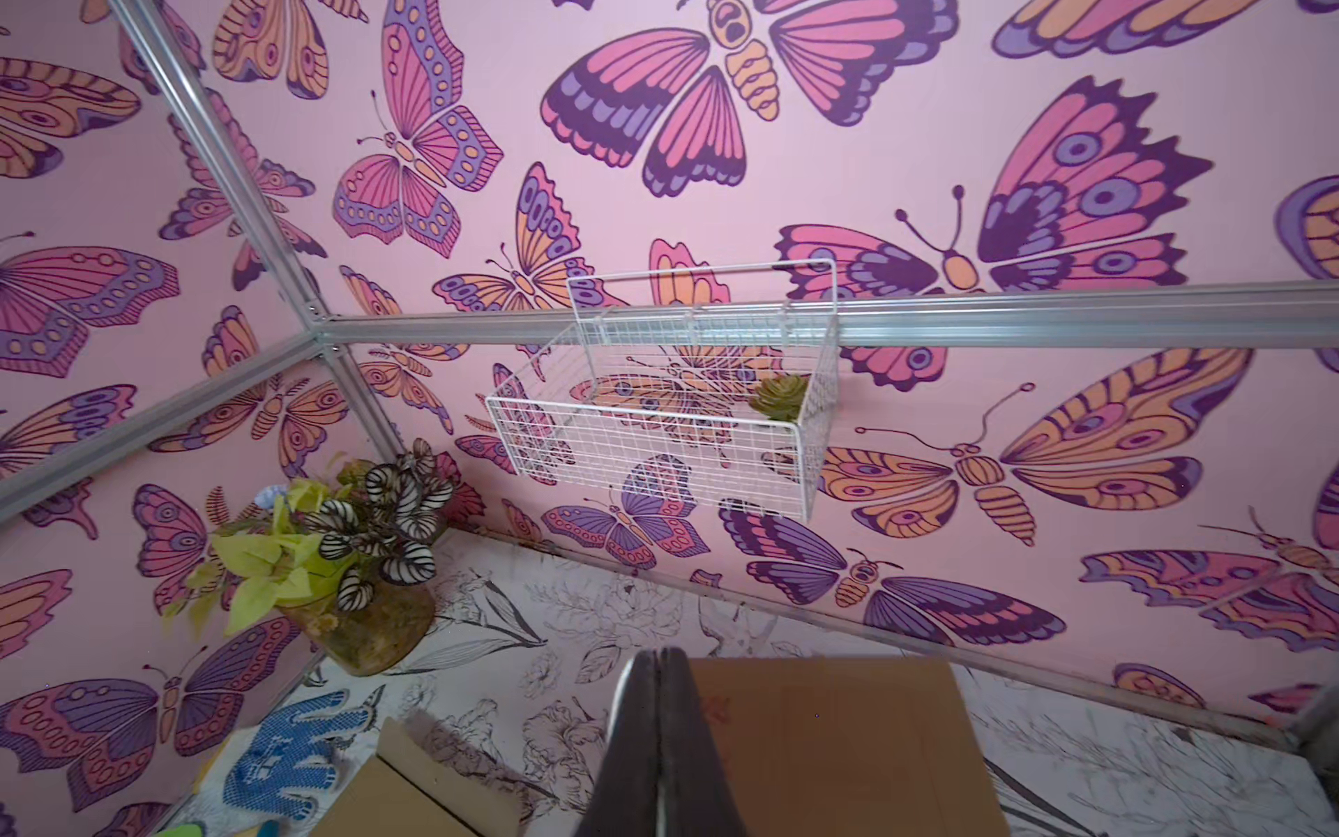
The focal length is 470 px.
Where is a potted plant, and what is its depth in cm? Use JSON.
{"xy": [332, 556], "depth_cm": 54.7}
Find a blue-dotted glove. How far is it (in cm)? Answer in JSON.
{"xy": [286, 762], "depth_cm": 59.7}
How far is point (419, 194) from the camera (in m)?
0.552
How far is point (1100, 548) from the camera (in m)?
0.440
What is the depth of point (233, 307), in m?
0.667
